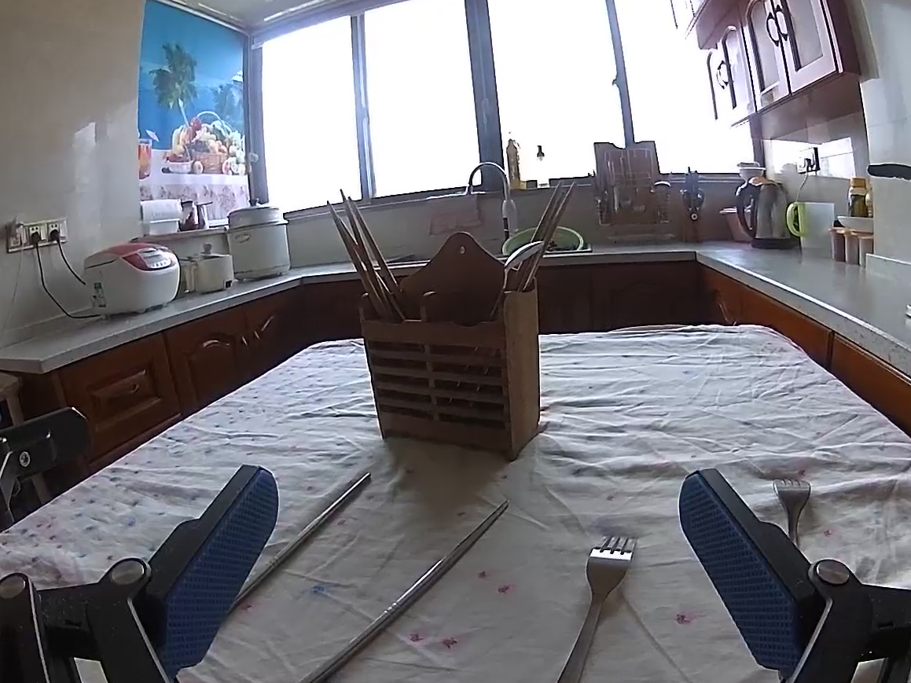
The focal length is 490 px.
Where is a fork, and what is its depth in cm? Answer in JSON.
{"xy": [611, 557], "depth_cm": 23.8}
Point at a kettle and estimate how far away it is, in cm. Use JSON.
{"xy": [760, 199], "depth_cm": 139.1}
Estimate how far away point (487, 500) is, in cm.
33.5
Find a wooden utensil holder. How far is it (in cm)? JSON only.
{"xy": [446, 383], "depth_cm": 41.0}
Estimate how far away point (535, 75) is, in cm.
211.1
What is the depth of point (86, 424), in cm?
14.1
